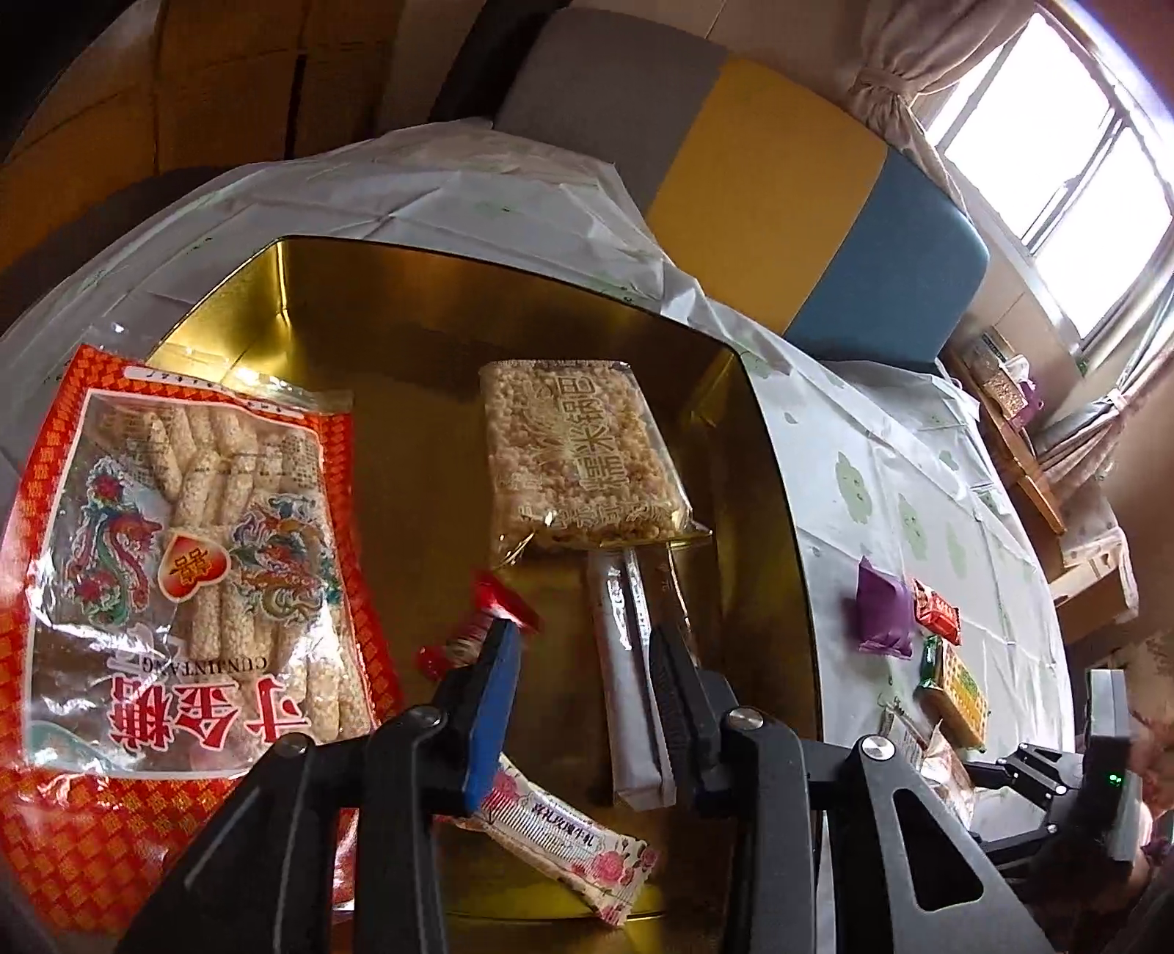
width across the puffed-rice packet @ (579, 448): 7.4 centimetres
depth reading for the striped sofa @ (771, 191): 65.7 centimetres
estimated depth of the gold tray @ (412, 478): 18.4 centimetres
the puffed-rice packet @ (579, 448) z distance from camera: 17.9 centimetres
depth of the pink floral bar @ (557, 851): 10.9 centimetres
